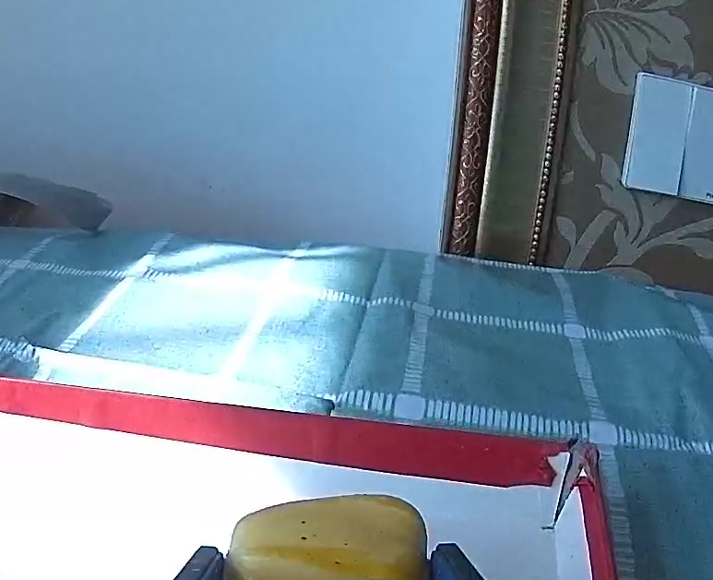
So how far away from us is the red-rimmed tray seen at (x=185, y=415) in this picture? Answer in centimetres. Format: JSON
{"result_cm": 24.8}

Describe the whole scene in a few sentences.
A gripper's dark fingers are on either side of a smooth yellow object above an open box with a white interior and a red rim. The box rests on a blue-green cloth with a pale grid pattern, lit by a bright patch of light. Behind it are a plain pale surface, an ornate frame or trim, and a brown wall with a leafy pattern and a white switch-like plate.

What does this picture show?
It shows a yellow, speckled object between two dark gripper fingers over a red-edged white box on a checked cloth.

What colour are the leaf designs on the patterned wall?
The leaf designs are a pale beige-grey.

